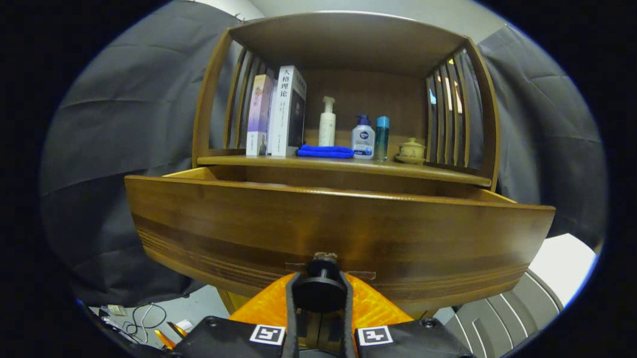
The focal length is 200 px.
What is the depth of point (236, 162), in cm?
29.5
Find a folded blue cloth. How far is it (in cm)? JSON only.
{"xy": [325, 152], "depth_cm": 44.9}
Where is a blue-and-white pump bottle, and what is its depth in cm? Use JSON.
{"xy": [363, 138], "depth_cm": 47.8}
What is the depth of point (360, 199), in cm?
12.1
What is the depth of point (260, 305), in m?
0.087
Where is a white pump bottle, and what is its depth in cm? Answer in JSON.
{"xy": [327, 122], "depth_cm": 48.9}
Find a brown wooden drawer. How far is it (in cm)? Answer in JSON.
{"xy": [332, 227], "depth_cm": 12.9}
